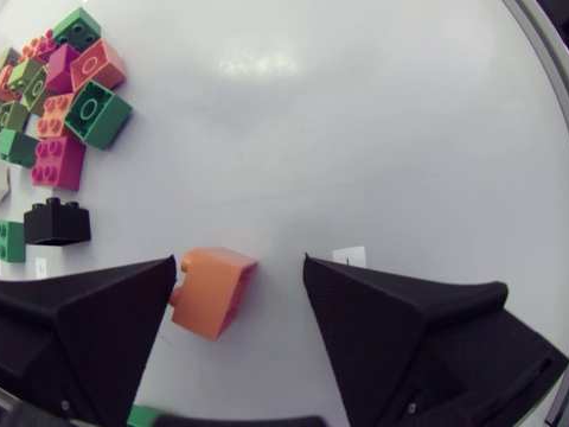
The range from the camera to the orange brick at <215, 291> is 9.0 cm.
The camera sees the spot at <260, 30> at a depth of 13.4 cm.
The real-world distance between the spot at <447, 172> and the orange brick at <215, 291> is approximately 12.2 cm.
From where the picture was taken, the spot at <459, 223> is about 11.7 cm away.
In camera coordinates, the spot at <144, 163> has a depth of 13.0 cm.
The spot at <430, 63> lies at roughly 12.5 cm from the camera.
